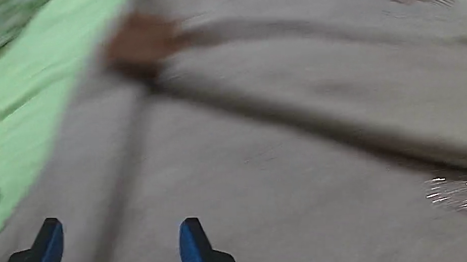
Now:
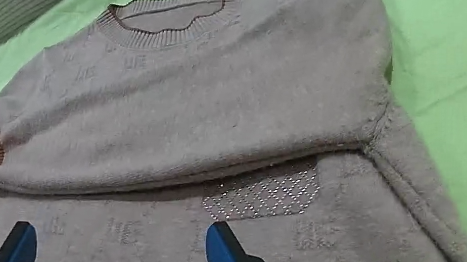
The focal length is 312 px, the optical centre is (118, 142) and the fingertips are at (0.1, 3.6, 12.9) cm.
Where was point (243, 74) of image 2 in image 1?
[461, 74]
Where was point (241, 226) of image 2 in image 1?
[456, 216]
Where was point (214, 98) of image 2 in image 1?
[437, 84]
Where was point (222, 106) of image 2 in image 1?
[445, 96]
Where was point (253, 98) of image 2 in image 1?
out of view
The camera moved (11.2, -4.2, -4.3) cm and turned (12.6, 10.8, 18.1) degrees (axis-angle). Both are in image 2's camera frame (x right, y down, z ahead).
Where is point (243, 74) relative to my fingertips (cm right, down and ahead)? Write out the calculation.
In image 1: (461, 74)
Lens distortion: too large to triangulate
Depth by eye ≈ 21.1 cm
Right of the camera ≈ 9.1 cm
Down from the camera ≈ -5.0 cm
From the fingertips = (right, down, depth) − fingertips = (9.1, -5.0, 21.1) − (0.1, 3.6, 12.9) = (9.0, -8.6, 8.2) cm
Is that point where the fingertips would close? no
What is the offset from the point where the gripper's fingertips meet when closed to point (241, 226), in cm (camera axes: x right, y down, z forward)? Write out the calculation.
In image 1: (456, 216)
Lens distortion: too large to triangulate
Depth by eye ≈ 15.9 cm
Right of the camera ≈ 6.9 cm
Down from the camera ≈ 4.7 cm
From the fingertips = (right, down, depth) − fingertips = (6.9, 4.7, 15.9) − (0.1, 3.6, 12.9) = (6.8, 1.1, 3.0) cm
Is that point where the fingertips would close? no
